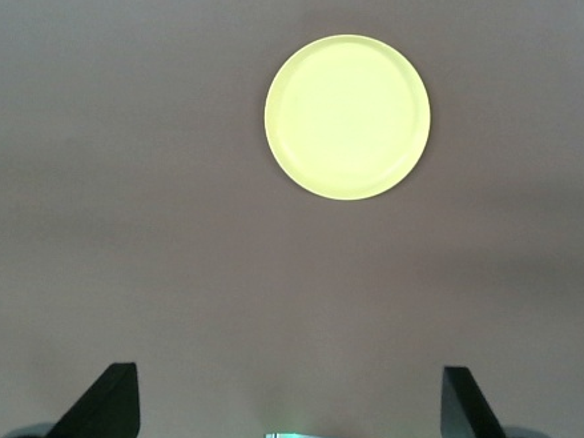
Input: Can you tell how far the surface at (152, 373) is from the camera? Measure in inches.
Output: In camera coordinates, the surface at (152, 373) has a depth of 28.2 inches.
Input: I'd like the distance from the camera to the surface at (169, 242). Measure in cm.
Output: The z-distance from the camera to the surface at (169, 242) is 65.6 centimeters.
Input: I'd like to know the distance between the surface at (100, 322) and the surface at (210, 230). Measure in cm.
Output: The surface at (100, 322) and the surface at (210, 230) sit about 20.4 centimeters from each other.
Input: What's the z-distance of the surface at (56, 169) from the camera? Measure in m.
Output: The surface at (56, 169) is at a depth of 0.647 meters.
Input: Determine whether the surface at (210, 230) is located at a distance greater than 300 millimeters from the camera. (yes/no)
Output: Yes
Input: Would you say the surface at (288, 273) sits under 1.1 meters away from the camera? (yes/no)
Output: Yes
